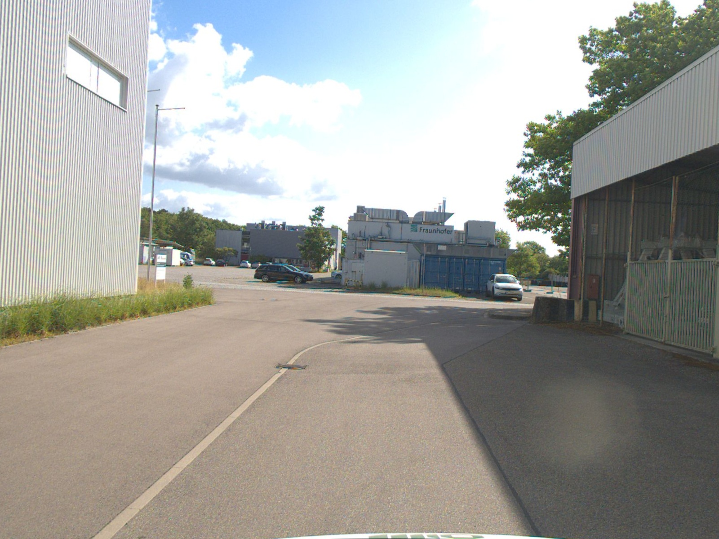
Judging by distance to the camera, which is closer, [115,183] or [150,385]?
[150,385]

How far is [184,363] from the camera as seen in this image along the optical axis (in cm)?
1145

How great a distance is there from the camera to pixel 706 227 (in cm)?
2358

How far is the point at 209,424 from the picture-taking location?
24.2 ft

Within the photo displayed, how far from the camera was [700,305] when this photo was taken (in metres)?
14.4

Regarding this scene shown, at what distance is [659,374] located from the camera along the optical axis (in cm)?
1118

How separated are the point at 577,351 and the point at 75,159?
13.4 metres

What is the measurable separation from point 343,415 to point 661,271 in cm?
1135

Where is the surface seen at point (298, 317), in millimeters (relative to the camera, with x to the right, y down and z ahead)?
(-1791, 1345, 21316)

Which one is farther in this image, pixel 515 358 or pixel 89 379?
pixel 515 358

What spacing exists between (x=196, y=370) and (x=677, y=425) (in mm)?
6587

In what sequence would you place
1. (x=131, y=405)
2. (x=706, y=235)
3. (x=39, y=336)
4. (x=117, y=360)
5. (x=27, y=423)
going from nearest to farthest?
(x=27, y=423) < (x=131, y=405) < (x=117, y=360) < (x=39, y=336) < (x=706, y=235)

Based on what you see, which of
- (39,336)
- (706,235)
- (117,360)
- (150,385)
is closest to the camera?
(150,385)

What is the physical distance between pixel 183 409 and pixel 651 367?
26.4ft

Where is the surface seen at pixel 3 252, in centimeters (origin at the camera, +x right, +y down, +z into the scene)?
(-766, -36, 1595)

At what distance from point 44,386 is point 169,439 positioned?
2900 millimetres

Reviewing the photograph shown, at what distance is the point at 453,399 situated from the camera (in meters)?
8.77

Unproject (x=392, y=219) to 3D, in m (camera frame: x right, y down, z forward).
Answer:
(3.00, -4.22, 64.77)

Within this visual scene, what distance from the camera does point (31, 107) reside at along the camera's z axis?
55.2 ft

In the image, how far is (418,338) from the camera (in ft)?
54.7

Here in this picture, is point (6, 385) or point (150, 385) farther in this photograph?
point (150, 385)

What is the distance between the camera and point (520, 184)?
112ft

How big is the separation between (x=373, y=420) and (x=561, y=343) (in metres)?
9.58
